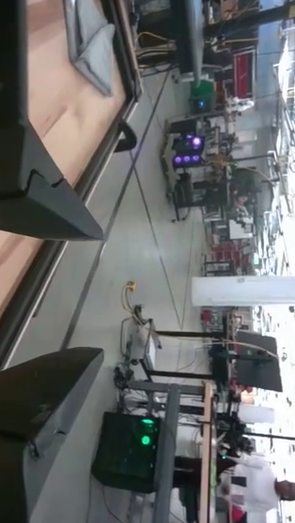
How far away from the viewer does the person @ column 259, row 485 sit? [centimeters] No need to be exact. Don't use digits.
two hundred seventy-nine centimetres
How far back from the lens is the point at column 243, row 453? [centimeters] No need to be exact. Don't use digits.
three hundred four centimetres
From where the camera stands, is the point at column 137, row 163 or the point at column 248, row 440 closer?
the point at column 248, row 440
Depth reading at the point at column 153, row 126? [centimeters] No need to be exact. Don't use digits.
four hundred thirty-one centimetres
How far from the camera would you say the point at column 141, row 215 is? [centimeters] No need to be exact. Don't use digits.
three hundred sixty-four centimetres
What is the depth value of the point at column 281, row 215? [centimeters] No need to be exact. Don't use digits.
five hundred sixty-five centimetres
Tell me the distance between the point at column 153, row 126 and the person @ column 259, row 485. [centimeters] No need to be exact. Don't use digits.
four hundred thirty-eight centimetres
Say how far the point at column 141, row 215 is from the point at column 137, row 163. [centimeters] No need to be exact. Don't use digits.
sixty-one centimetres
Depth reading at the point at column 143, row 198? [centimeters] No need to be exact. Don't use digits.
three hundred seventy-eight centimetres
